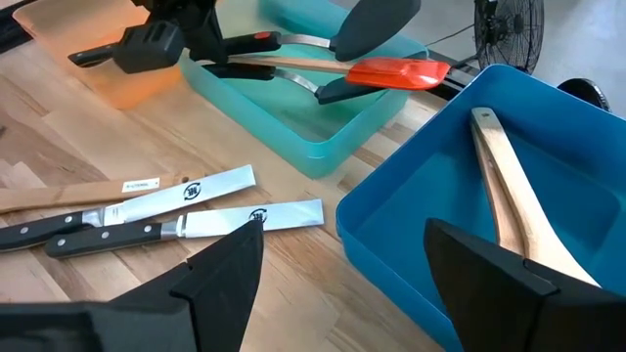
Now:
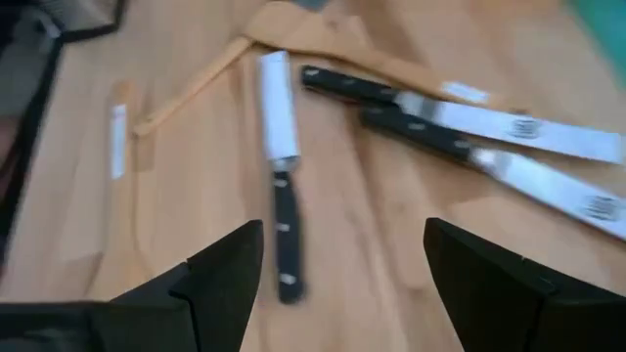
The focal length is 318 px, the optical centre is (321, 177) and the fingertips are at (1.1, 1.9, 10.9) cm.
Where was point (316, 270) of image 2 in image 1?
out of view
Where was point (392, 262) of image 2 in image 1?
out of view
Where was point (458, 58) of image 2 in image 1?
[128, 160]
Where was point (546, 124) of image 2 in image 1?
[205, 180]
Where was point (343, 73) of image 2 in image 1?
[21, 223]
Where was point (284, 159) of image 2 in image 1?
out of view
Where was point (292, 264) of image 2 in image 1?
out of view
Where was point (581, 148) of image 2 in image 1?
[231, 185]
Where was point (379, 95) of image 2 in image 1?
[63, 225]
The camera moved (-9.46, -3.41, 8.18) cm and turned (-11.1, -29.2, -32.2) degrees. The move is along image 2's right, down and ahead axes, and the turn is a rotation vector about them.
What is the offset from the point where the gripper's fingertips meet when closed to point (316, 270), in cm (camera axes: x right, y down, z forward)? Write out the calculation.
In image 1: out of view, so can't triangulate
Depth by eye ≈ 22.7 cm
Right of the camera = (x − centre x) × depth / focal length = (316 − 321) × 22.7 / 318 = -0.4 cm
Down from the camera = (y − centre y) × depth / focal length = (270 − 177) × 22.7 / 318 = 6.6 cm
Offset = (right, down, depth) − fingertips = (-0.4, 6.6, 22.7) − (1.1, 1.9, 10.9) = (-1.5, 4.7, 11.8) cm
Would closing now pinch that exact spot? no
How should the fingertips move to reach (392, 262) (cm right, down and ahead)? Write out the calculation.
In image 1: out of view, so can't triangulate
Depth by eye ≈ 22.1 cm
Right of the camera = (x − centre x) × depth / focal length = (392 − 321) × 22.1 / 318 = 4.9 cm
Down from the camera = (y − centre y) × depth / focal length = (262 − 177) × 22.1 / 318 = 5.9 cm
Offset = (right, down, depth) − fingertips = (4.9, 5.9, 22.1) − (1.1, 1.9, 10.9) = (3.8, 4.0, 11.2) cm
Would closing now pinch that exact spot? no
